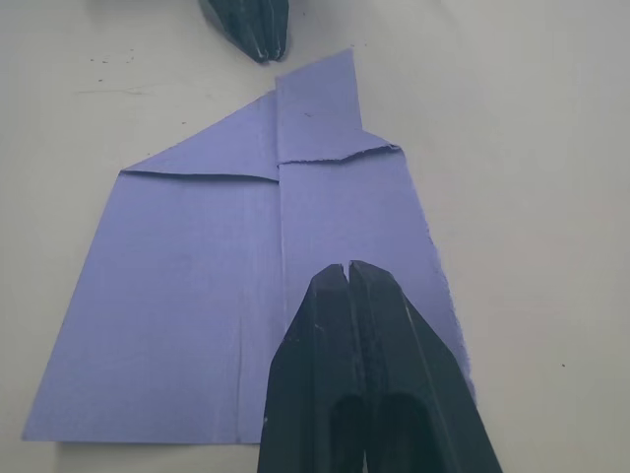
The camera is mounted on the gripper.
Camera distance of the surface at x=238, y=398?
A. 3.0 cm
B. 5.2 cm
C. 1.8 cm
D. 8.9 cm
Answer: D.
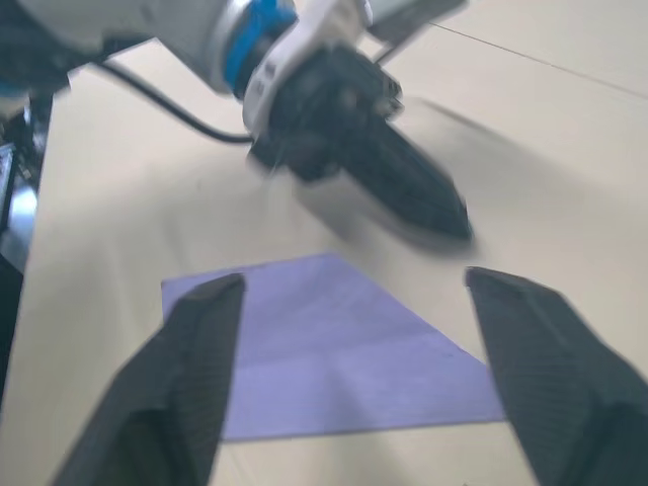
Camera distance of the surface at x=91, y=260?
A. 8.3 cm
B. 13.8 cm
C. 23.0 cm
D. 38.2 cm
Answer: C.
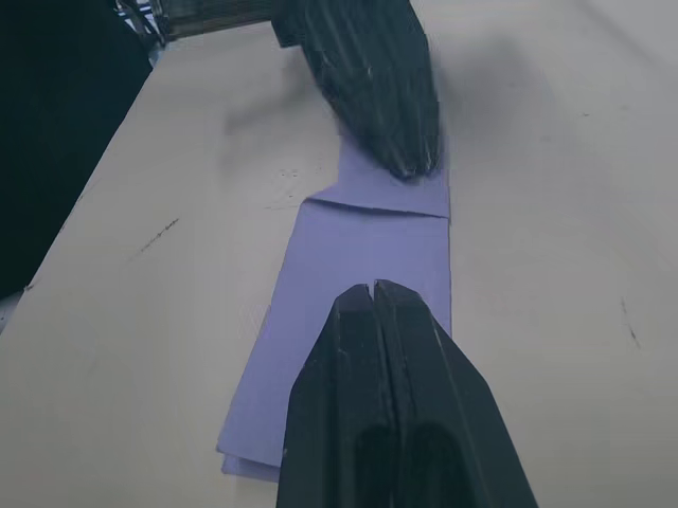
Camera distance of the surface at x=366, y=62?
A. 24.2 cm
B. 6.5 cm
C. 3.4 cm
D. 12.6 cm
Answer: D.
